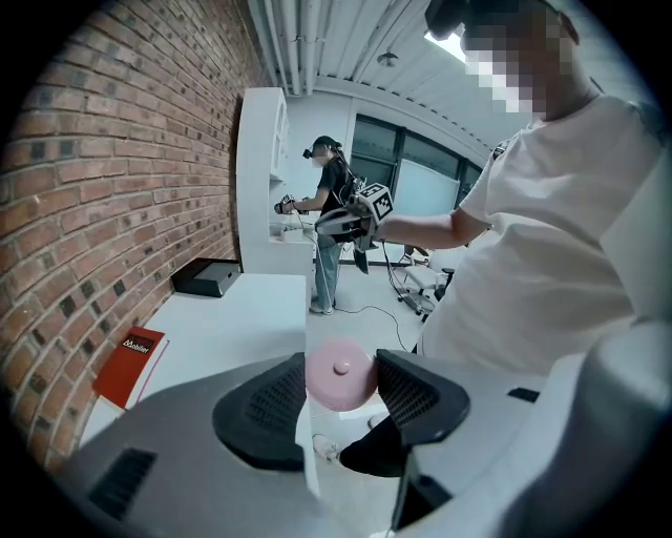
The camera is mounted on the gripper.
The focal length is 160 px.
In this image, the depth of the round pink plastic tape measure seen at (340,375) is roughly 10 cm.
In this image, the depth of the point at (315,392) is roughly 10 cm.
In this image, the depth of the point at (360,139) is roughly 214 cm.
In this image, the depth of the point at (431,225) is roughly 37 cm.
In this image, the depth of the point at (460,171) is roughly 264 cm.
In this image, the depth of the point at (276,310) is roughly 56 cm.
